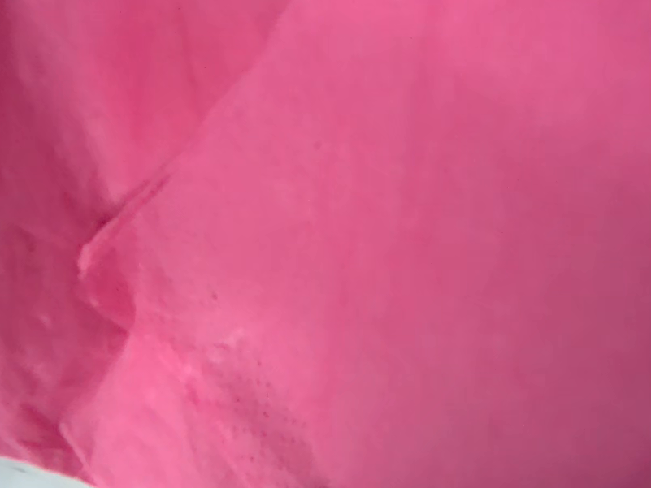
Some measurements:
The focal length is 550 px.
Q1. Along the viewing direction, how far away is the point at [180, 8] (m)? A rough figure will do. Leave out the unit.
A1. 0.07

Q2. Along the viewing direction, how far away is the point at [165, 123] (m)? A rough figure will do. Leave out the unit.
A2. 0.08

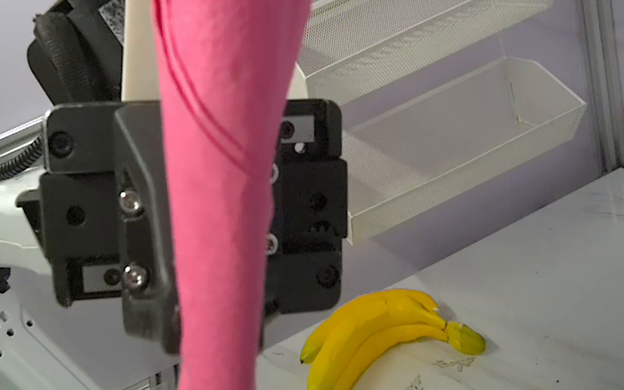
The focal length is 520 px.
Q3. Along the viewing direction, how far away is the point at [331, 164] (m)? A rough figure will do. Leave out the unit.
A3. 0.19

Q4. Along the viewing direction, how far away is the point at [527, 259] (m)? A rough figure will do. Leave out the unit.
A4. 0.76

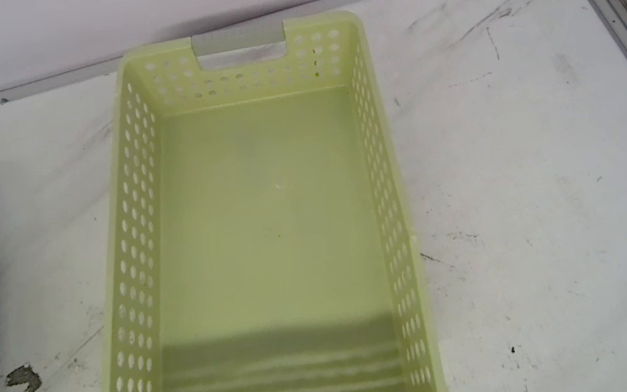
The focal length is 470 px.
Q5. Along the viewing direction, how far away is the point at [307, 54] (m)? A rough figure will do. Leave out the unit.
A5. 0.42

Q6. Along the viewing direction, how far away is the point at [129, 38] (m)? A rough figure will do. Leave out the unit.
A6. 0.50

